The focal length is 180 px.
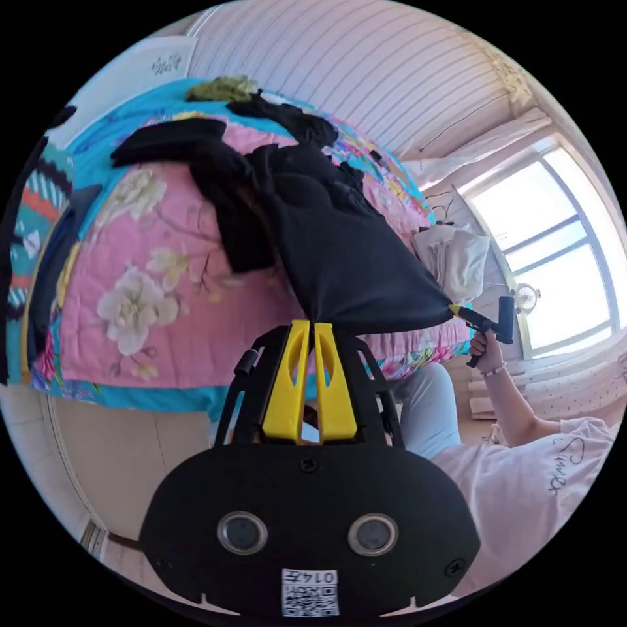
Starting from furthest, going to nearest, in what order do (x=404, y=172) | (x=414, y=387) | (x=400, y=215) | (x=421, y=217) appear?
(x=404, y=172), (x=421, y=217), (x=400, y=215), (x=414, y=387)

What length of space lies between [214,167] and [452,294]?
36.05 inches

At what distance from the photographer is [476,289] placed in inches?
26.41

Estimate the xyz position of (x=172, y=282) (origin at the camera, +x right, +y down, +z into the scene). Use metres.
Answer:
(-0.236, -0.061, 0.244)

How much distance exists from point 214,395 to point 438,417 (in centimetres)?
65.2

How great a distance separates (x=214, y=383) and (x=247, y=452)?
0.897ft

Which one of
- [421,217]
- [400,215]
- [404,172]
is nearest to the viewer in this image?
[400,215]

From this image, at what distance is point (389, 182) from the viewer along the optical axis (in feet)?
3.252

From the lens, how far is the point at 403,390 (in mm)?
697

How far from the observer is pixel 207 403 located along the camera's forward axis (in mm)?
275

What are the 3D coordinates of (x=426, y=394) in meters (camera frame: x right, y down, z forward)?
(0.413, 0.277, 0.583)

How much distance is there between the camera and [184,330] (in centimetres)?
24.7

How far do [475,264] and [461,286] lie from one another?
15.0cm

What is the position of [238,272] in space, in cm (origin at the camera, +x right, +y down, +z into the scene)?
(-14.3, -8.8, 31.6)

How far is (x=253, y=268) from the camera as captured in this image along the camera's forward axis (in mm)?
334

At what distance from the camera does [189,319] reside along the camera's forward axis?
0.254m

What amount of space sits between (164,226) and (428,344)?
867mm

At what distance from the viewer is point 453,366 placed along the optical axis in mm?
1640

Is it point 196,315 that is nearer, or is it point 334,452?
point 334,452

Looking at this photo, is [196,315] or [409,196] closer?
[196,315]

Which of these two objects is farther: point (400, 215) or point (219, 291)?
point (400, 215)

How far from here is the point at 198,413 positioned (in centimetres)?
28.2

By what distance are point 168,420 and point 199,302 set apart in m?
0.239
